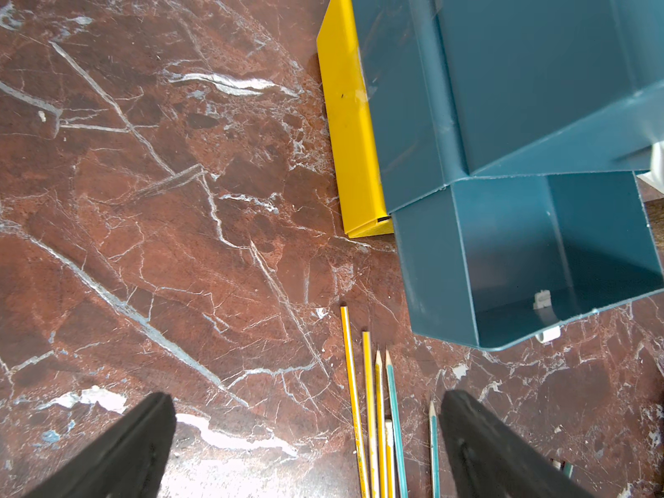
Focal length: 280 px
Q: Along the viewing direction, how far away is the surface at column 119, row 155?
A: 22.2 centimeters
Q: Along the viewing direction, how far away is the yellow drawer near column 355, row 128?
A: 24.1 centimeters
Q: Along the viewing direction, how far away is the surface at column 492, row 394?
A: 33.6 centimeters
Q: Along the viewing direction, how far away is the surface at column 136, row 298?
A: 21.4 centimeters
